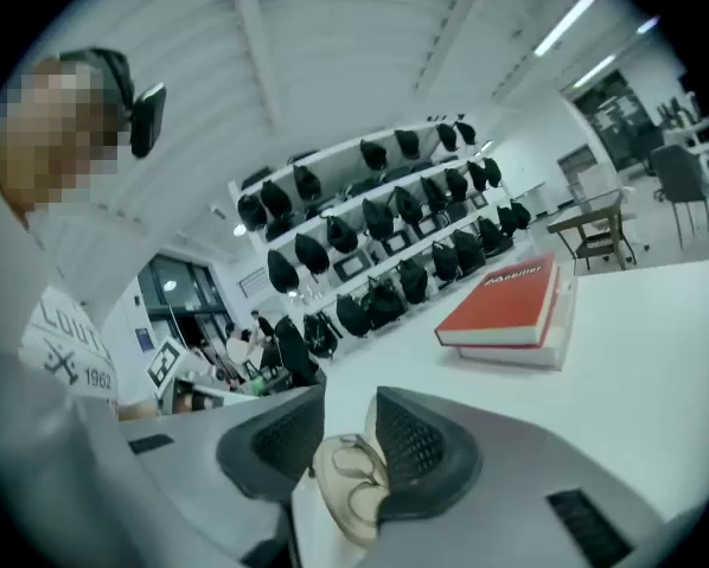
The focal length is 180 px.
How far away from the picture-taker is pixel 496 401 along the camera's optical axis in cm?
15.9

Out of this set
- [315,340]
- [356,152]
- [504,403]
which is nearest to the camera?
[504,403]

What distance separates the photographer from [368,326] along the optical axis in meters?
0.903

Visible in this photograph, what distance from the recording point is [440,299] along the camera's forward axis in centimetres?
108.1

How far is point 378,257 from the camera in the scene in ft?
3.863

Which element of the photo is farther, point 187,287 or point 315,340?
point 187,287

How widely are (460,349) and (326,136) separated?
8.040 ft

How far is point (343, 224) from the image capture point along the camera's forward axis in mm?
942

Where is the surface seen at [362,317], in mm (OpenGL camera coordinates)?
(38, -165, -877)

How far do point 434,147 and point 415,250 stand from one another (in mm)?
1381

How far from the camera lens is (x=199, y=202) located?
4.869ft

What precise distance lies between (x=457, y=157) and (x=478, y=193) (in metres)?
0.394

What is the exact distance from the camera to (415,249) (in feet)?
3.351

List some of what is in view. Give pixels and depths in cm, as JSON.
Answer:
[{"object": "red book", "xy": [506, 306], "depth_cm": 21.8}]

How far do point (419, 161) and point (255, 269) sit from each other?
5.610 metres

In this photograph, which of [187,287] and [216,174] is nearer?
[216,174]

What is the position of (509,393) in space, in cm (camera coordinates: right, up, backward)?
(19.2, -13.1, -15.7)

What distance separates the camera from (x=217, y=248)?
15.679 feet
